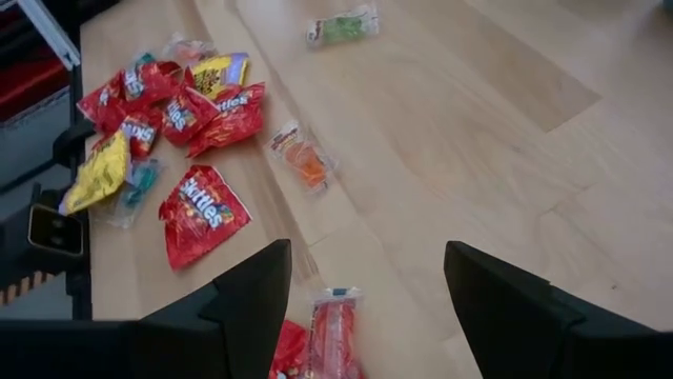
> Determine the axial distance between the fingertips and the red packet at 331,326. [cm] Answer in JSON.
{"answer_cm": 7.0}
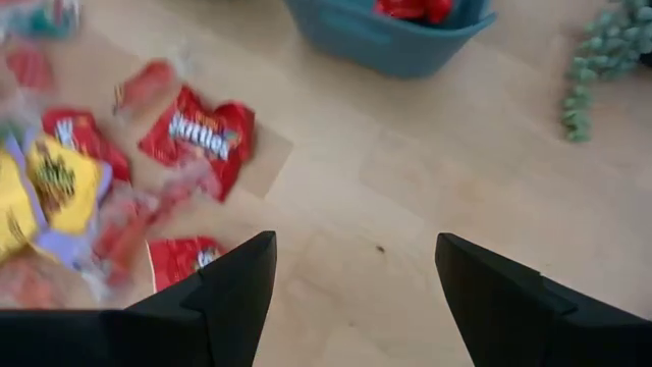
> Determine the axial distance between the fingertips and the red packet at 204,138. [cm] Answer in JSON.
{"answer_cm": 13.8}
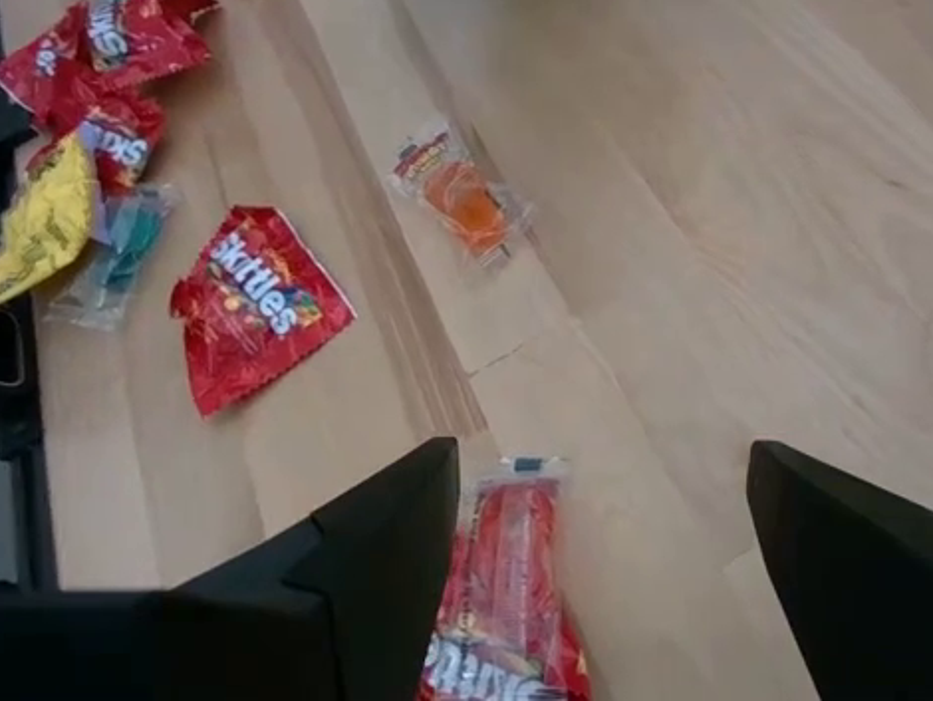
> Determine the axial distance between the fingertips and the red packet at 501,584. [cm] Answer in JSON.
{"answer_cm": 6.0}
